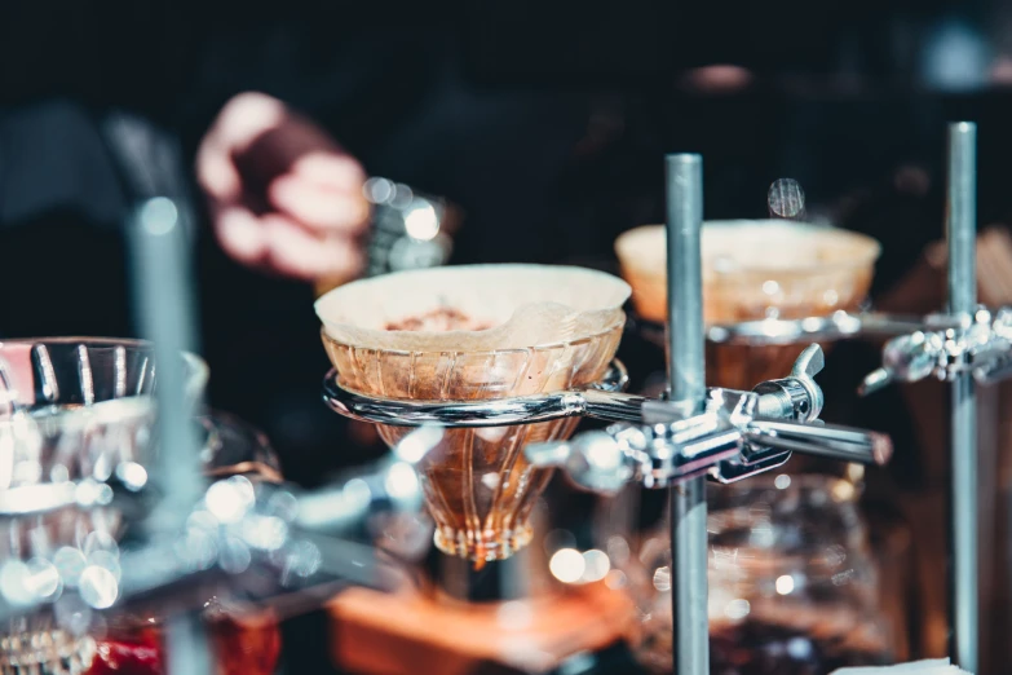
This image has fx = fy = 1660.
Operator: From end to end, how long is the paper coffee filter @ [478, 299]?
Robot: 12.6 centimeters
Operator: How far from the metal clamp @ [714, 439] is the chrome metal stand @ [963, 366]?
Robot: 18.0 centimeters
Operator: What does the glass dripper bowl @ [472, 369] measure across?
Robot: 11.5 centimeters
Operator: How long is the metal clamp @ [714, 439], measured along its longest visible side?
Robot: 12.0 centimeters
